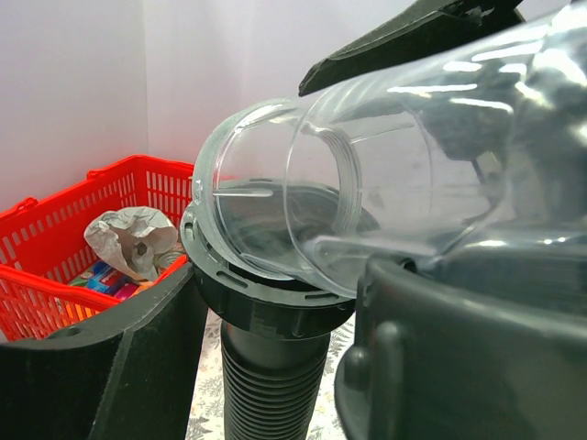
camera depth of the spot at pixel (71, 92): 26 inches
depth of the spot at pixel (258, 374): 5 inches
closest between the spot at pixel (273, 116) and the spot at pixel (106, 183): the spot at pixel (273, 116)
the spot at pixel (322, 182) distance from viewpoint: 4 inches
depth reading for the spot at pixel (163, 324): 4 inches
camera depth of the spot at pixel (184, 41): 29 inches
